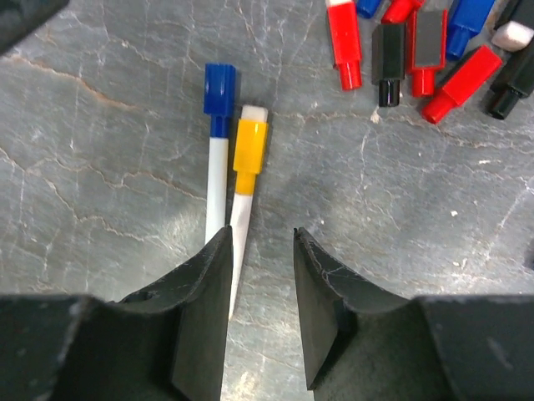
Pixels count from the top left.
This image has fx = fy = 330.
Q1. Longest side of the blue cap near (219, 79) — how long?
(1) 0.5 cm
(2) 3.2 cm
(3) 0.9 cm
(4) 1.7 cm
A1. 2

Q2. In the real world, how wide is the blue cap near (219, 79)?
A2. 1.4 cm

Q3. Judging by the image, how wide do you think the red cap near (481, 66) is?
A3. 1.1 cm

